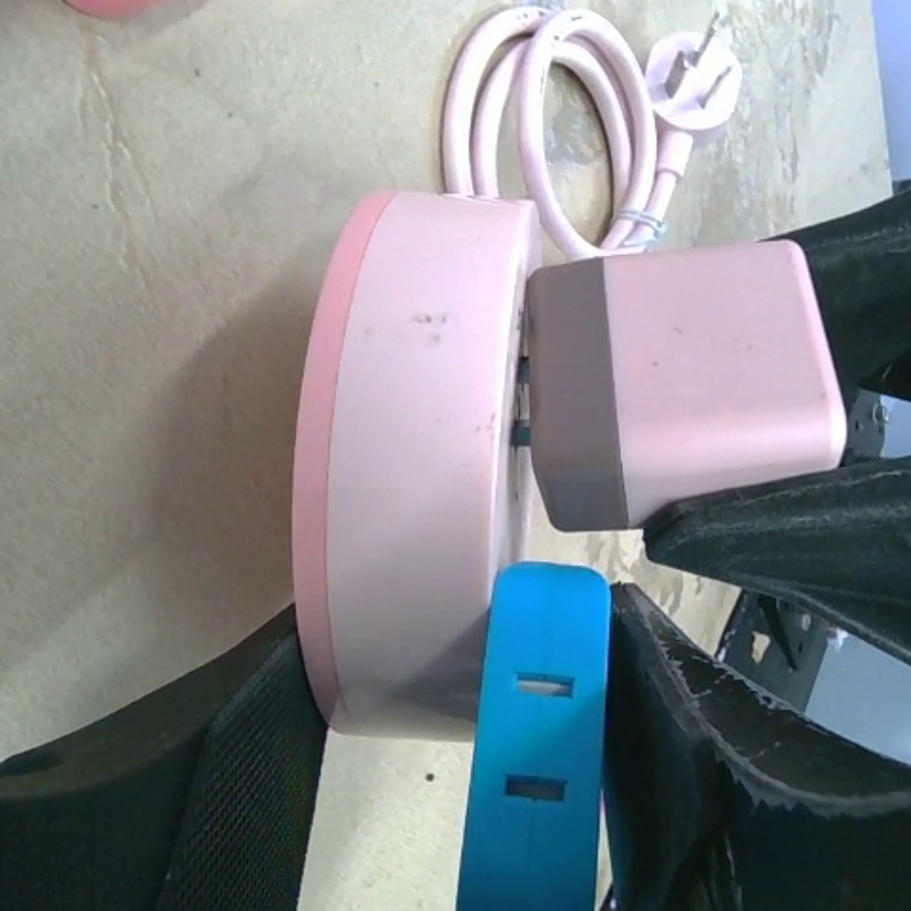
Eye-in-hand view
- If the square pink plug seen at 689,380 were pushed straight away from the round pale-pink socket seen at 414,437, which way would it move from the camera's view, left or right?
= right
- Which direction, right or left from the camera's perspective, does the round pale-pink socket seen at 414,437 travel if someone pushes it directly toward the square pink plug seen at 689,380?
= right
